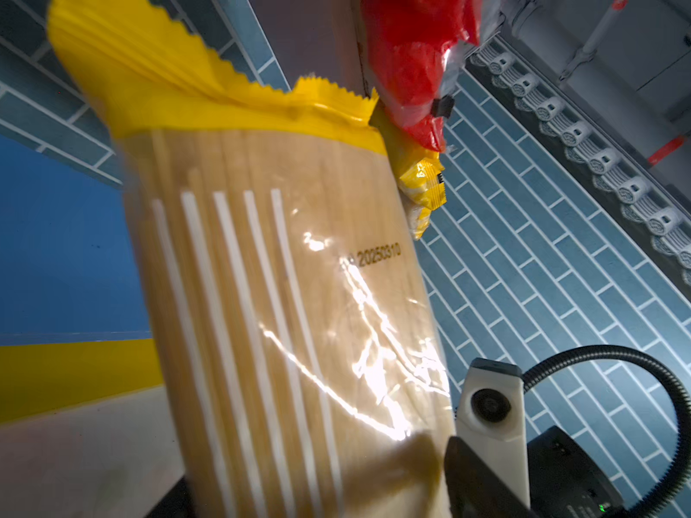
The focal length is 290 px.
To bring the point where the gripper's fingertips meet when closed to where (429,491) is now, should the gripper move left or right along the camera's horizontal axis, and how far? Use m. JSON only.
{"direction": "right", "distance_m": 0.032}

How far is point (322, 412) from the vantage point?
71 millimetres

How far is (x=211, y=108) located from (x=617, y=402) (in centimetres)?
82.6

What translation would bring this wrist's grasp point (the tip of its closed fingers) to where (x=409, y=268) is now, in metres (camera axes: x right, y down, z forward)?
(0.027, -0.054, 0.015)

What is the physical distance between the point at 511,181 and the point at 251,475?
0.779m

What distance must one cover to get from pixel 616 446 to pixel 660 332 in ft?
0.749

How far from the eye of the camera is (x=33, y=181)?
25.8 centimetres

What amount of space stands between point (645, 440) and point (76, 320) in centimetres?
91.1

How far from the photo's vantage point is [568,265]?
0.640 m

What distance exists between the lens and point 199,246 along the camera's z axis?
0.199 ft

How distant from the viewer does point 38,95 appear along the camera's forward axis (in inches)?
13.60

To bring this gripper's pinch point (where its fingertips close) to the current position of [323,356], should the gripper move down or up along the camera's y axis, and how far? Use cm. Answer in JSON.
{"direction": "up", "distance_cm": 3.4}

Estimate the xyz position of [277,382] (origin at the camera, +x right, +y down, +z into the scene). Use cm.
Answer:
(-1.6, 2.7, 6.5)

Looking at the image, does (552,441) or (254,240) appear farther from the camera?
(552,441)

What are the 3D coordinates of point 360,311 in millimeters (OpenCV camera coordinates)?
(4, 15, 84)

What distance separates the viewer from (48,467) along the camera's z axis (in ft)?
0.816

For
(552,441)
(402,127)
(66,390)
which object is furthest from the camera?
(66,390)

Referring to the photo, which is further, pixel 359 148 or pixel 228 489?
pixel 359 148

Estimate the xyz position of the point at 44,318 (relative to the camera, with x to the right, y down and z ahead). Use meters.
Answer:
(-0.210, 0.039, 0.192)

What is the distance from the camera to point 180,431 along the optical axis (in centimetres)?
6.0

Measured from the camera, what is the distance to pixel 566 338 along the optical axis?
0.615 meters

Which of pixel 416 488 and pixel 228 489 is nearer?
pixel 228 489

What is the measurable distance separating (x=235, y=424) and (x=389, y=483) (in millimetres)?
51

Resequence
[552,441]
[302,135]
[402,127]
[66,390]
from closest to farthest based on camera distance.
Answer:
[302,135]
[402,127]
[552,441]
[66,390]

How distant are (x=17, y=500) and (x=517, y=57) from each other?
1080 millimetres

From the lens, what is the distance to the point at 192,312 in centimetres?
6.0

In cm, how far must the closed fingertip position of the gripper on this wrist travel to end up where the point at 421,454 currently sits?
2.9
